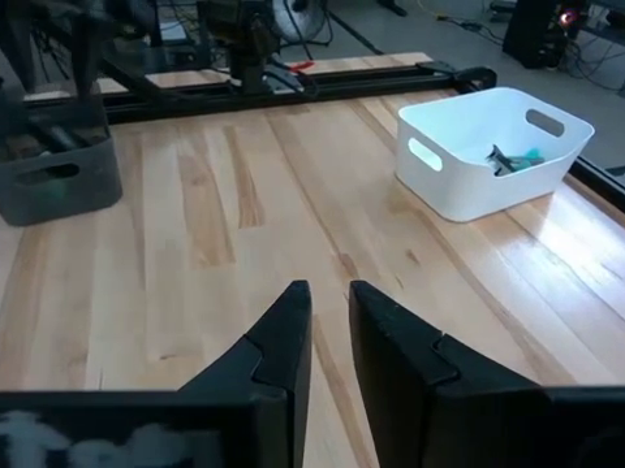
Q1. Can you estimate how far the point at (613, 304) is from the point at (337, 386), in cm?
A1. Roughly 27.6 cm

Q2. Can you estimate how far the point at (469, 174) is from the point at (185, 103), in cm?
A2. Roughly 43.2 cm

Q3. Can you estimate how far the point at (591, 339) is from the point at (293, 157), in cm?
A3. Roughly 38.3 cm

